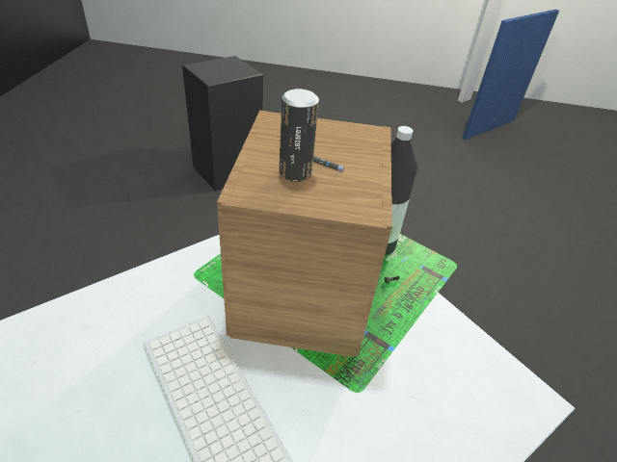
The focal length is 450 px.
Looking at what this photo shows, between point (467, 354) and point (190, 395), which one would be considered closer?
point (190, 395)

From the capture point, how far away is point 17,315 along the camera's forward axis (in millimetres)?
881

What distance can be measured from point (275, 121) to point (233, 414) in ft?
1.724

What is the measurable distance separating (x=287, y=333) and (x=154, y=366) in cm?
24.2

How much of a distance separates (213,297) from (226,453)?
0.328 metres

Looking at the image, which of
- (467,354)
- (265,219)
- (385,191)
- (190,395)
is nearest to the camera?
(265,219)

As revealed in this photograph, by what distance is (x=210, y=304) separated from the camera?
93.5 centimetres

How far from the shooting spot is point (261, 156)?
767mm

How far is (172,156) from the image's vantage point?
278.7 centimetres

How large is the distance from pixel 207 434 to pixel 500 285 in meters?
1.808

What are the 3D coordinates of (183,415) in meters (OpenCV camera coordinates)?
(-0.203, 0.300, 0.740)

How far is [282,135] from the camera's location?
0.672 meters

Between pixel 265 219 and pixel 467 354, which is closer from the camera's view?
pixel 265 219

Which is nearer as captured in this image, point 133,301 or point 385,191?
point 385,191

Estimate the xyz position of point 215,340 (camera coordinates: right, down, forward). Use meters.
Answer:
(-0.174, 0.205, 0.852)

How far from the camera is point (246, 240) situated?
70.2 cm

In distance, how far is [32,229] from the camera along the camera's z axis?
7.272 feet

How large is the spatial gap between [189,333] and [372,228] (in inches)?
16.76

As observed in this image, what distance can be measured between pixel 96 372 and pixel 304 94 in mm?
597

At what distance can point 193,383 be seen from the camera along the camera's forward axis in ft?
2.571

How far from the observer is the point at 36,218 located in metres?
2.275

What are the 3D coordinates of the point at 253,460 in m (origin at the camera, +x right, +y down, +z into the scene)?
(-0.085, 0.352, 0.696)

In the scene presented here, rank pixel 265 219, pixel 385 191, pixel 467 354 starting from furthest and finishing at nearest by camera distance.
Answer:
pixel 467 354, pixel 385 191, pixel 265 219
